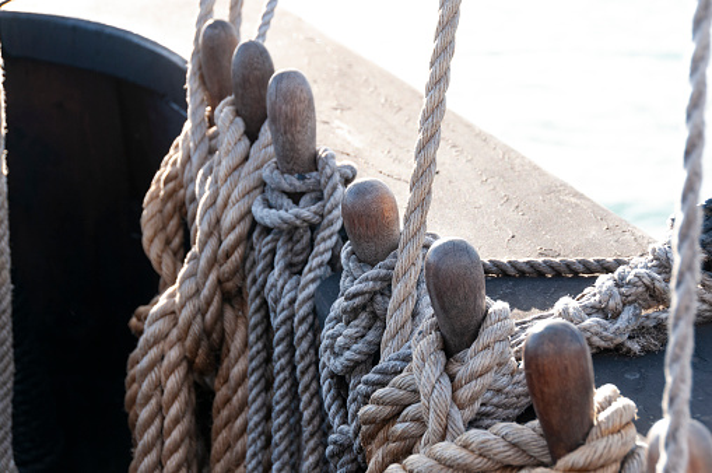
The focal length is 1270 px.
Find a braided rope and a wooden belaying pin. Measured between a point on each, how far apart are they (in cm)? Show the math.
Braided rope: at (553, 266), depth ≈ 122.1 cm
Wooden belaying pin: at (560, 384), depth ≈ 86.7 cm
Offset in the image plane ≈ 8.8 cm
Depth offset = 122.1 - 86.7 = 35.4 cm
Distance = sqrt(offset in the image plane^2 + depth offset^2) = sqrt(8.8^2 + 35.4^2) = 36.5 cm
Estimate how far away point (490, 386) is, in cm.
96.0
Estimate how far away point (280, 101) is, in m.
1.228
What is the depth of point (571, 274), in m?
1.235
